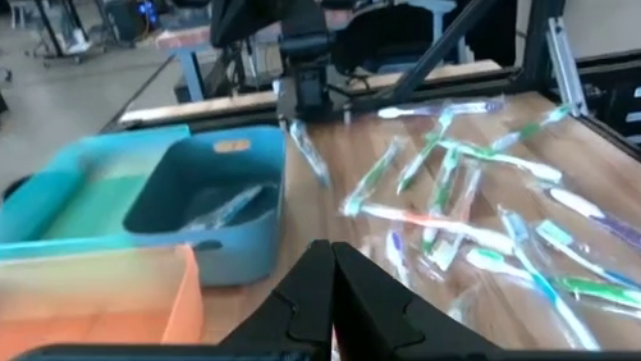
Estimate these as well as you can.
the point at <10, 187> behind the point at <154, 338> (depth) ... 17.3 cm
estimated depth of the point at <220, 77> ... 224.5 cm
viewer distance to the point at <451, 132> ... 60.8 cm
